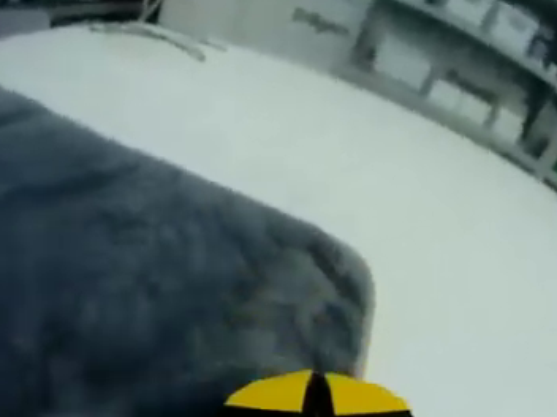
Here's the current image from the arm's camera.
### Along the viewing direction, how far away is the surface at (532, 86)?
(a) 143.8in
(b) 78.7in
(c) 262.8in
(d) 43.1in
(b)

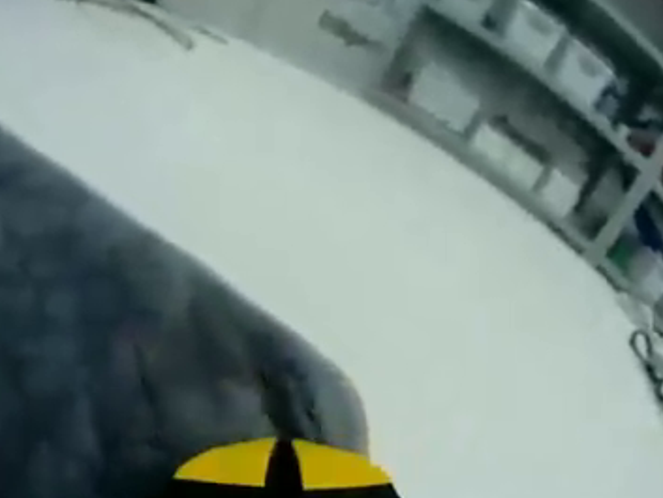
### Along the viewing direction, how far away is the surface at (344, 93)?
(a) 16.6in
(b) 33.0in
(b)

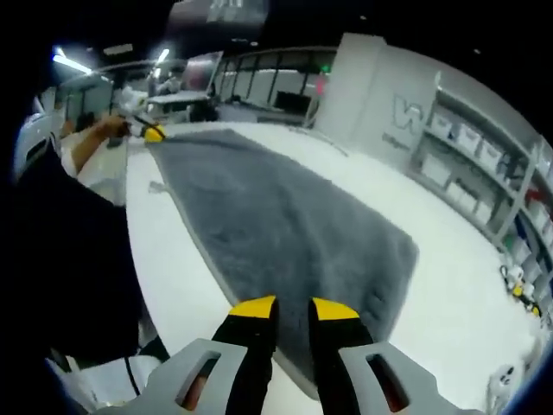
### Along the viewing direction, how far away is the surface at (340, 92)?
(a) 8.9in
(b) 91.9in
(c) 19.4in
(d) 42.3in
(b)

